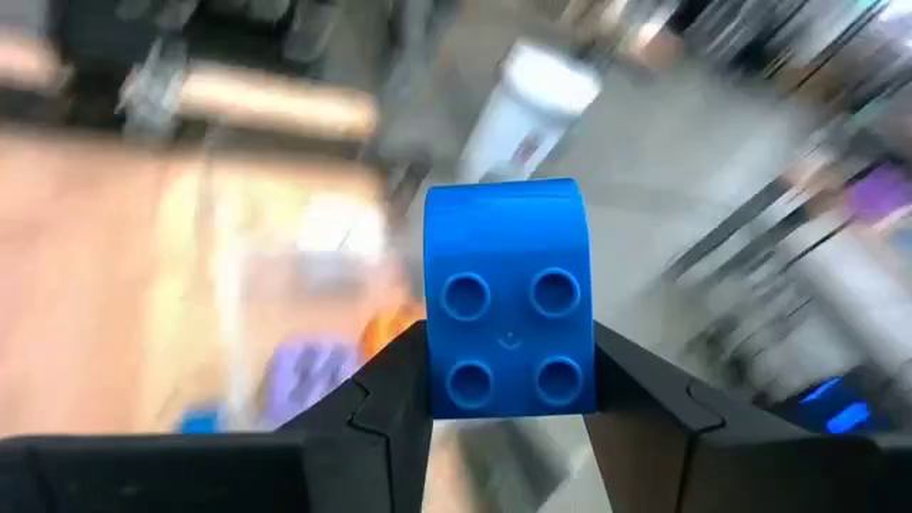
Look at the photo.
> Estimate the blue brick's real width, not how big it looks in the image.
Something like 0.031 metres.
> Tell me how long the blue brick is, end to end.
It's 0.045 metres long.
